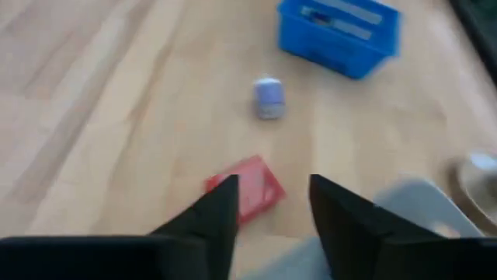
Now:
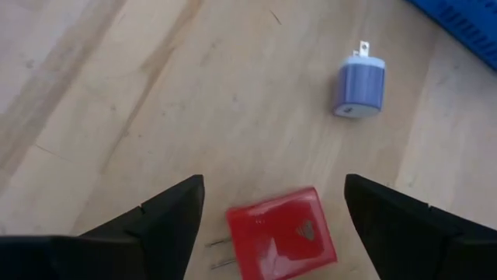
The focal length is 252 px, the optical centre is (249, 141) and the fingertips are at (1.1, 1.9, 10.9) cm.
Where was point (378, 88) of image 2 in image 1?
[279, 93]
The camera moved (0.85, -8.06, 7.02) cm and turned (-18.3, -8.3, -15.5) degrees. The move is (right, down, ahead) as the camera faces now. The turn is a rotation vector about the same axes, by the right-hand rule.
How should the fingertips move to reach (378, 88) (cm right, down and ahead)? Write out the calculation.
Match in image 1: (279, 93)
Lens distortion: small
With the camera's turn undone = (279, 93) rotated by (18.3, 8.3, 15.5) degrees = (349, 16)
Shift in y = 16 − 88 = -72 px
Pixels from centre = 16 − 141 = -125 px
Depth = (focal length × move down − pixels from centre × move ahead) ÷ shift = (252 × (-8.06) − (-125) × 7.02) ÷ (-72) = (-2031.12 − (-877.5)) ÷ (-72) = -1153.62 ÷ (-72) = 16.0 cm
Right of the camera = (x − centre x) × depth ÷ focal length = (378 − 249) × 16.0 ÷ 252 = 8.2 cm
Down from the camera = (y − centre y) × depth ÷ focal length = (88 − 141) × 16.0 ÷ 252 = -3.4 cm
From the fingertips = (right, down, depth) − fingertips = (8.2, -3.4, 16.0) − (1.1, 1.9, 10.9) = (7.1, -5.3, 5.1) cm
Between the fingers? no
